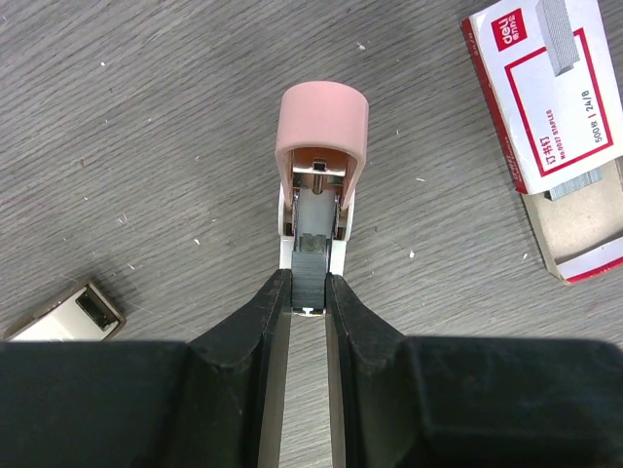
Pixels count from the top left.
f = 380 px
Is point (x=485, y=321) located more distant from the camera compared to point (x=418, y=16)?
Yes.
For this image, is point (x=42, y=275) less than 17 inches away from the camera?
Yes.
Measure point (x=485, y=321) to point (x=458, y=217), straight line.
2 inches.
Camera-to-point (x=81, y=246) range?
7 inches.
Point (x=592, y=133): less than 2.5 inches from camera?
No.
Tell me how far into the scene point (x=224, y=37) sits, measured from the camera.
6 inches.
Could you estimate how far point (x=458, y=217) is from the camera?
6 inches.
